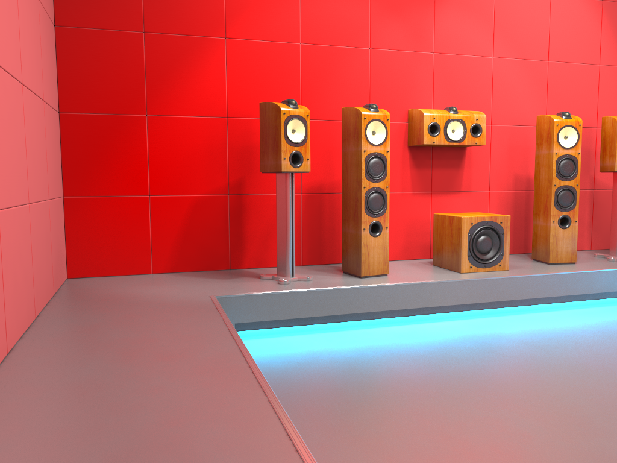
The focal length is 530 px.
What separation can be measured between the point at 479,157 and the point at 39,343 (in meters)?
3.24

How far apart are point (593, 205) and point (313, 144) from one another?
2462 mm

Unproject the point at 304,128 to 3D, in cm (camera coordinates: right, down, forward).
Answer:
(-2, -59, 308)

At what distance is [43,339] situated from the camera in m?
2.03

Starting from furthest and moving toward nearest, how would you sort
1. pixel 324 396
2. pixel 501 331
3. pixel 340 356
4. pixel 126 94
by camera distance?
1. pixel 126 94
2. pixel 501 331
3. pixel 340 356
4. pixel 324 396

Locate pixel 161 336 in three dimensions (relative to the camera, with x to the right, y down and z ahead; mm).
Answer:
(-566, 403, 2062)

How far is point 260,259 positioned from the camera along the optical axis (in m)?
3.62

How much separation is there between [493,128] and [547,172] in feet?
1.88

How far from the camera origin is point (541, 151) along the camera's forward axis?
3.76 metres

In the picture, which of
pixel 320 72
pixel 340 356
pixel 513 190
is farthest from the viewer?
pixel 513 190

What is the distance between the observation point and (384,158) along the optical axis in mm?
3231

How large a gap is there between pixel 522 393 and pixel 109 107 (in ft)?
8.98

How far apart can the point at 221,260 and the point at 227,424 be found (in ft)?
7.47

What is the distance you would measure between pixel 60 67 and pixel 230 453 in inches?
109

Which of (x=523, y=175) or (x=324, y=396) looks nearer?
(x=324, y=396)

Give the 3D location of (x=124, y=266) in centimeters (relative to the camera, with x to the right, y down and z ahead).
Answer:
(-116, 22, 336)

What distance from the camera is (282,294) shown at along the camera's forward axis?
2.86m

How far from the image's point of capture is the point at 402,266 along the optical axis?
12.0 feet

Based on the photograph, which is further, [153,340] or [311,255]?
[311,255]

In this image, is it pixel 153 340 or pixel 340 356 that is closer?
pixel 153 340

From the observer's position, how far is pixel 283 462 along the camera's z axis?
1138 millimetres

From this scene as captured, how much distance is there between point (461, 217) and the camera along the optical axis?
3.35 metres

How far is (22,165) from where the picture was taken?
7.14 feet
